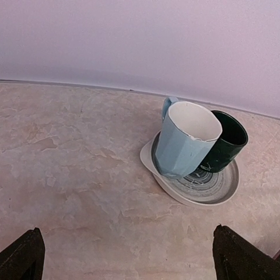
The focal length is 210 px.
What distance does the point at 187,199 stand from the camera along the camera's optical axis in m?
0.304

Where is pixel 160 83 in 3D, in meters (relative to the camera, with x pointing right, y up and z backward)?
(0.056, 0.154, -0.546)

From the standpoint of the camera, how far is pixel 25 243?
0.243 feet

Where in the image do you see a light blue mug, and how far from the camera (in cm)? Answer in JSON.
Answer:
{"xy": [186, 140], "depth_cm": 26.1}

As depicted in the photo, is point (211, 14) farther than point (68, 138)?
Yes

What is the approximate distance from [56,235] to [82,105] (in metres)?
0.283

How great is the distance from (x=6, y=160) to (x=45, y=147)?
0.074 m

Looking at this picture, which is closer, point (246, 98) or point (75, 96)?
point (75, 96)

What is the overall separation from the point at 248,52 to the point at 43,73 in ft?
1.840

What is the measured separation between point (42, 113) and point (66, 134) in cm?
8.1

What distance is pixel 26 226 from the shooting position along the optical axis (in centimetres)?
23.6

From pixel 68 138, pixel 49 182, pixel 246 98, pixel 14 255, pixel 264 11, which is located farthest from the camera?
pixel 246 98

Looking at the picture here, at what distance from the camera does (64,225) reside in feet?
0.835

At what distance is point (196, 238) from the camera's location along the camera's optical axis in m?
0.288

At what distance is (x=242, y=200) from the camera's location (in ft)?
1.178

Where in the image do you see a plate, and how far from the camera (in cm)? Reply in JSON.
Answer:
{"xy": [194, 195], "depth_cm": 33.1}

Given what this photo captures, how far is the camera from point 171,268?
9.75 inches

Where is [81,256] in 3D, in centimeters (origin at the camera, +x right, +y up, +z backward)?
(-7.4, -15.2, -23.1)

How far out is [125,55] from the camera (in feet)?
1.561
